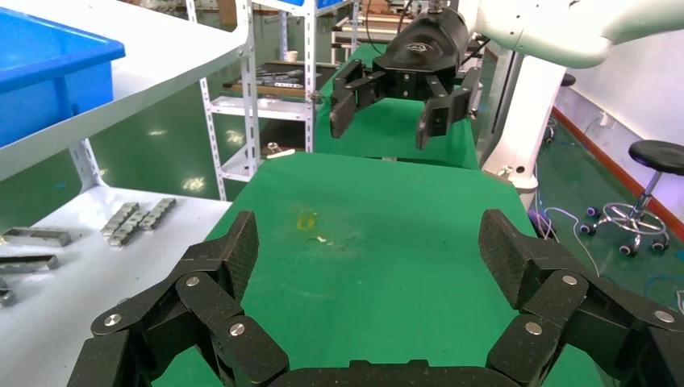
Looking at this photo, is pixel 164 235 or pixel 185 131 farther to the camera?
pixel 185 131

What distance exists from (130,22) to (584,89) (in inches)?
148.79

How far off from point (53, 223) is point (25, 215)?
1608 millimetres

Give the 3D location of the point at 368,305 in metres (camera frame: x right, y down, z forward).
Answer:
(0.037, 0.158, 0.516)

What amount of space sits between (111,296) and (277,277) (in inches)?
13.67

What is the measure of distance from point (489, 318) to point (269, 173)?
54.9 centimetres

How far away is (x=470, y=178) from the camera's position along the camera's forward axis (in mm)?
859

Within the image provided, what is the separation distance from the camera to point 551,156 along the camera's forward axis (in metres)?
3.073

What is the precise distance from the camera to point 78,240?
0.772m

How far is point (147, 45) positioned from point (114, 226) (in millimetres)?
431

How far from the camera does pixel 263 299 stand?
51.5 cm

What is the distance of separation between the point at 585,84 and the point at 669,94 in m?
0.942

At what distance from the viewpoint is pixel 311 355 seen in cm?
44.3

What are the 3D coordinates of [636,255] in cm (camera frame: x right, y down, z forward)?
(167.1, 33.1, 198.2)

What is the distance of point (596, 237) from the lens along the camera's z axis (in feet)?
6.911

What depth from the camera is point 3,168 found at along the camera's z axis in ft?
0.980

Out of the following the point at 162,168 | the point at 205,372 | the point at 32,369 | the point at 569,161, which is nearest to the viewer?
the point at 205,372

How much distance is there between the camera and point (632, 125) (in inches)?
102.92

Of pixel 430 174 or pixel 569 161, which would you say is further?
pixel 569 161

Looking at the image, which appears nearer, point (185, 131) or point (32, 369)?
point (32, 369)

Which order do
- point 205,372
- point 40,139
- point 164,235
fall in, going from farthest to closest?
point 164,235, point 205,372, point 40,139

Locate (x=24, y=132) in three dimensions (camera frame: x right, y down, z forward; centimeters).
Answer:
(-28.7, -5.9, 31.4)

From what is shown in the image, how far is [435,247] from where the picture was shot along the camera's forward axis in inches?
25.12
